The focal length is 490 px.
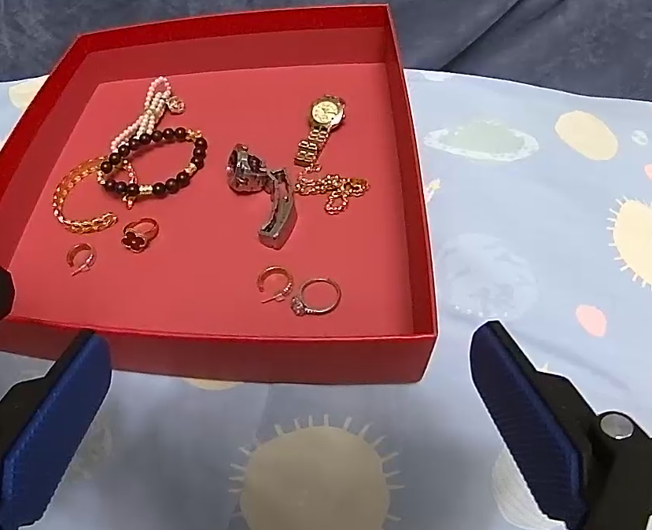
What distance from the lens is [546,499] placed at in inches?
2.83

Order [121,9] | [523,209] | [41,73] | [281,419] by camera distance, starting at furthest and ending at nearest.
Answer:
[41,73], [121,9], [523,209], [281,419]

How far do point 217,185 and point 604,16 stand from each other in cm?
67.6

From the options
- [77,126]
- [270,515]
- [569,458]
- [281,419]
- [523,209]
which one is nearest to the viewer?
[569,458]

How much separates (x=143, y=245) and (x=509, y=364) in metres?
0.211

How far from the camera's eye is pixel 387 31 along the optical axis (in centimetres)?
29.6

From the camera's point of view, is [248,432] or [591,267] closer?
[248,432]

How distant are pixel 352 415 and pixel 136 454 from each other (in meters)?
0.097

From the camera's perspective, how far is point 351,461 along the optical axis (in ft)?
0.628

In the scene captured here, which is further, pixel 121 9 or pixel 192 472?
pixel 121 9

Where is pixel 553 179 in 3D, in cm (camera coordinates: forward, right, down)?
(26.6, 13.8, -4.7)

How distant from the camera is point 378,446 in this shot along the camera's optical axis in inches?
7.66

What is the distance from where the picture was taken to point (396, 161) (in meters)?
0.277

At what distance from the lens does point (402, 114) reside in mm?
254

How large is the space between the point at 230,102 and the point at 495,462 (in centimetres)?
27.4

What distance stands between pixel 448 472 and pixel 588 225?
0.515 ft

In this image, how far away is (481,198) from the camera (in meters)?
0.260

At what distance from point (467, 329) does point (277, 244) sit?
104 mm

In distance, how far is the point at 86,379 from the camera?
91mm

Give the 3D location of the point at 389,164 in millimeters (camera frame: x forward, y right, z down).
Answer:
(277, 38, -58)

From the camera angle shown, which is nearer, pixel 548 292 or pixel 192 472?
pixel 192 472

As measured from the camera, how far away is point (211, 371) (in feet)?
0.662

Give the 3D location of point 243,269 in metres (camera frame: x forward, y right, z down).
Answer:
(0.245, -0.042, 0.003)
